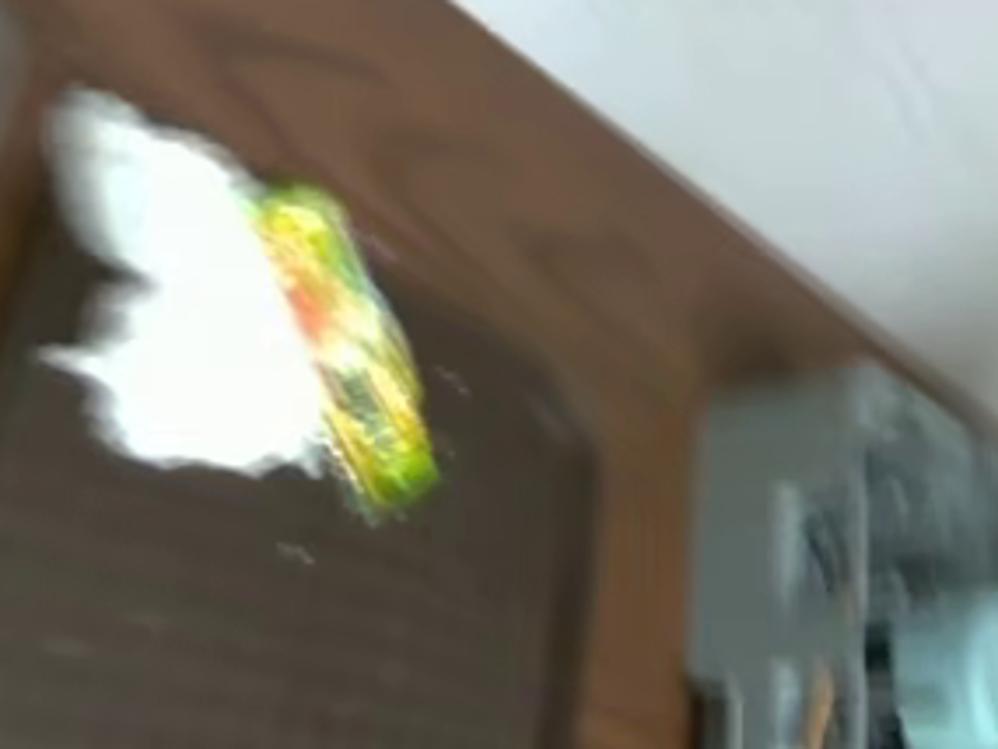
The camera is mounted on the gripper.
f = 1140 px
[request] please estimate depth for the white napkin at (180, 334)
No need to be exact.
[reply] 43cm
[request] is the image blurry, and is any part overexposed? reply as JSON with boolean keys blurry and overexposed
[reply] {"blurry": true, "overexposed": true}
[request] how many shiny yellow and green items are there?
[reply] There is one.
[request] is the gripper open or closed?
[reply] I can't tell, since no gripper fingers are clearly visible in the photo.
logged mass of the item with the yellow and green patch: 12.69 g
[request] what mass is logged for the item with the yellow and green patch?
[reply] 12.69 g
